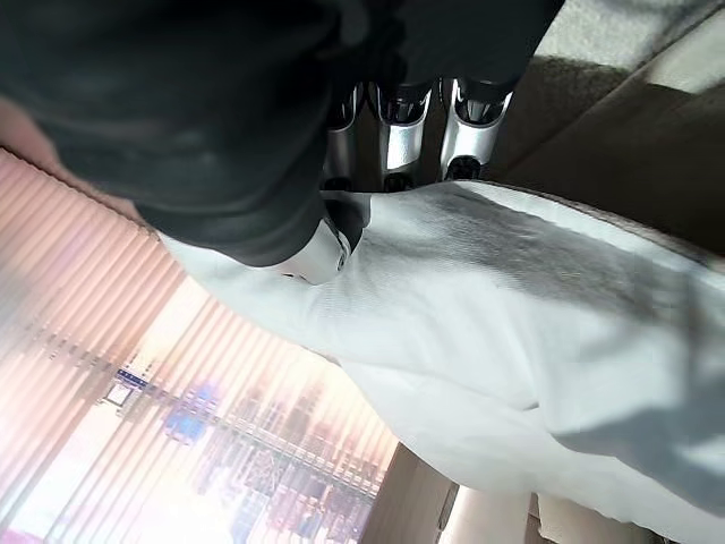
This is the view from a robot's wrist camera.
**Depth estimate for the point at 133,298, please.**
47.5 in.

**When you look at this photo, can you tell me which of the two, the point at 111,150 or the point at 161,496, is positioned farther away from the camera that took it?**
The point at 161,496.

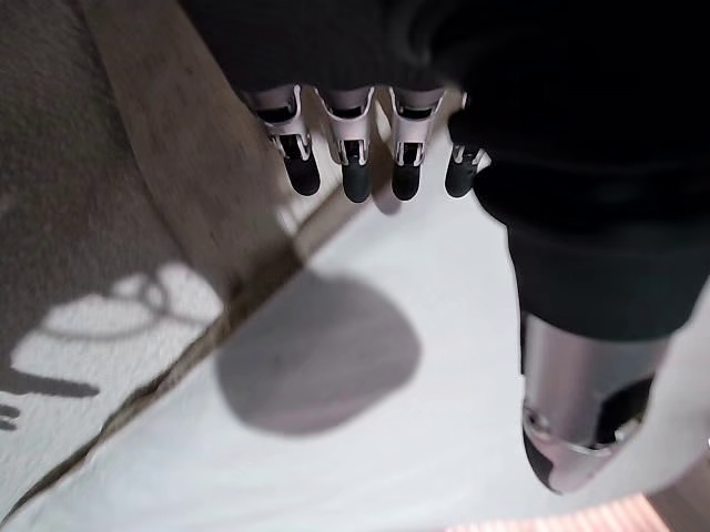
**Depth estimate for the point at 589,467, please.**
5.5 in.

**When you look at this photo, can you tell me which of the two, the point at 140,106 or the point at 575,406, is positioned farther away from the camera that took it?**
The point at 140,106.

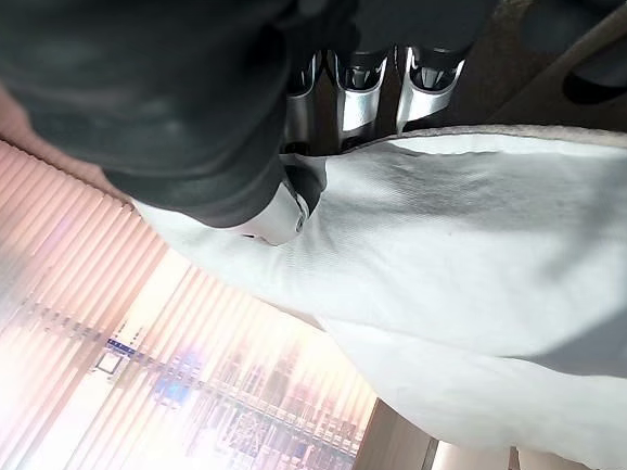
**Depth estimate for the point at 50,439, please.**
40.5 in.

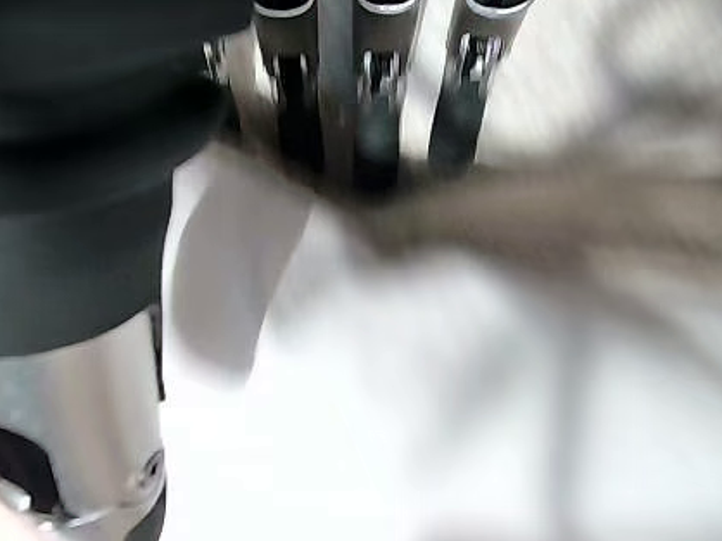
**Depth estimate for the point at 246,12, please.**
2.7 in.

